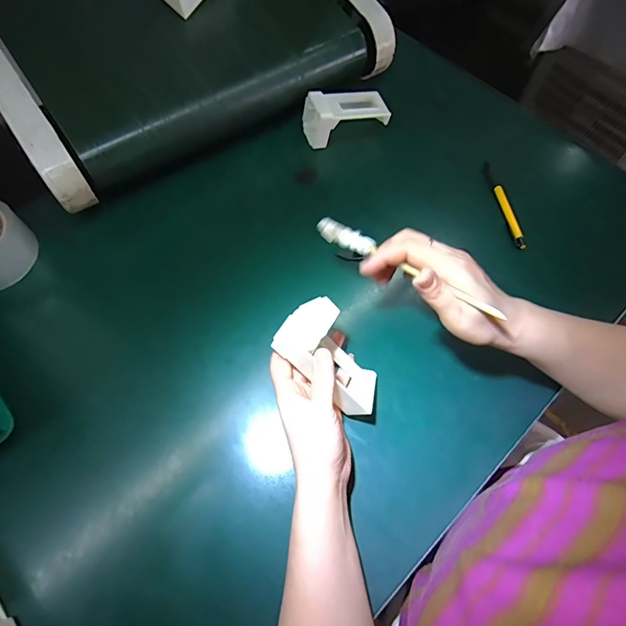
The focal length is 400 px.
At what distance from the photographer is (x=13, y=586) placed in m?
0.34

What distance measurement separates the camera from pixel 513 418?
41.5 cm

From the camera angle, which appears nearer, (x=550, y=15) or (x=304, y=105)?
(x=304, y=105)

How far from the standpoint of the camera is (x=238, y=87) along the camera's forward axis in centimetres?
50.0

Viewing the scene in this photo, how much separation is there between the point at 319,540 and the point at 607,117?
183.2 cm

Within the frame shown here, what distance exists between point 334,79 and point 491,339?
1.433 ft

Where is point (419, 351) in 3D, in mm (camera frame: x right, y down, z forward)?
(117, 44, 442)

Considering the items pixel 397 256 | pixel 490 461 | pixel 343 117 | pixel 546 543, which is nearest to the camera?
pixel 546 543

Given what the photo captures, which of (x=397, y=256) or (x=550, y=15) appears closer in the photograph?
(x=397, y=256)

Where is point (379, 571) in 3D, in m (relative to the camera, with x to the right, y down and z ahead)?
(0.059, 0.227, 0.346)

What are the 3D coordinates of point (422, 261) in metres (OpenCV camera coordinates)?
(0.088, -0.041, 0.325)

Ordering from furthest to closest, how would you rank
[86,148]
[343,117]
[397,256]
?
1. [343,117]
2. [86,148]
3. [397,256]

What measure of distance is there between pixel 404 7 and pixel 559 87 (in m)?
0.71

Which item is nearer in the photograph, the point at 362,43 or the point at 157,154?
the point at 157,154

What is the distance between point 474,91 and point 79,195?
57.6cm

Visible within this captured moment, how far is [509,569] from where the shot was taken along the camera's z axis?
24.2 centimetres

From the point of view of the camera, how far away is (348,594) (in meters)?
0.30

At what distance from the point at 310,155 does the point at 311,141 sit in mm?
24

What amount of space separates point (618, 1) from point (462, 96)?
1.16 meters

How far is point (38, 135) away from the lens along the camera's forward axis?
422mm

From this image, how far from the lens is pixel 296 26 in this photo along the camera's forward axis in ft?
1.77

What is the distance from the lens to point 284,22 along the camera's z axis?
54.0 cm

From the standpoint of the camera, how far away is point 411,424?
40.6 centimetres
